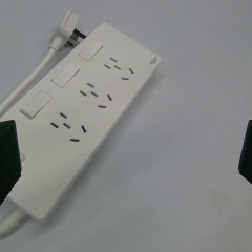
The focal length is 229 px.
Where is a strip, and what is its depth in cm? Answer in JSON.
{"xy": [86, 107], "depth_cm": 22.0}
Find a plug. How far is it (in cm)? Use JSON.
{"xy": [65, 28], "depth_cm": 24.4}
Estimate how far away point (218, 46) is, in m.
0.33
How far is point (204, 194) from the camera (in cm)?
23.0
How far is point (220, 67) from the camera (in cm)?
31.0
